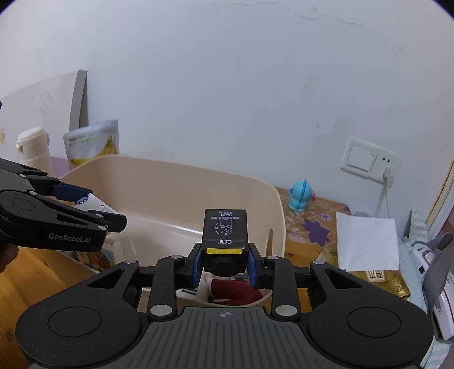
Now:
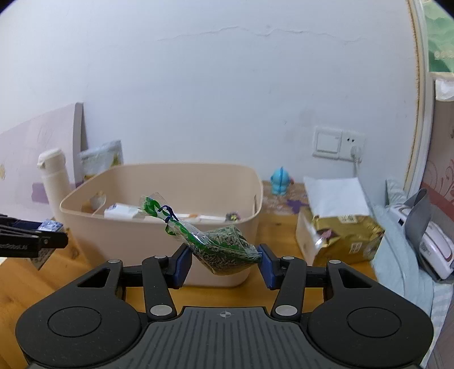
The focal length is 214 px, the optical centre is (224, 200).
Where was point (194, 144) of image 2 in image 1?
[206, 133]
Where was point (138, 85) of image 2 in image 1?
[150, 56]
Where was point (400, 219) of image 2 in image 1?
[421, 266]
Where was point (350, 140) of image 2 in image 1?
[385, 159]
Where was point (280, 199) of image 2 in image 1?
[296, 218]
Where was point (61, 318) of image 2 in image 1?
on the gripper
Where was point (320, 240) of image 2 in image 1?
hidden
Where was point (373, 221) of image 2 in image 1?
[401, 279]
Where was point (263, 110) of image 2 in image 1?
[293, 106]
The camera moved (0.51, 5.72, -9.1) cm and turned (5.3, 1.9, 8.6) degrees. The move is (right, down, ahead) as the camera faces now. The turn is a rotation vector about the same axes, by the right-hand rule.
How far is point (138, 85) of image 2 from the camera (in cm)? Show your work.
Same point in image 1: (150, 56)
Lens distortion: too large to triangulate
Estimated depth ≈ 55.4 cm
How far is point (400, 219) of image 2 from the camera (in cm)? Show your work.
Same point in image 1: (421, 266)
Lens distortion: too large to triangulate
Estimated depth ≈ 38.0 cm
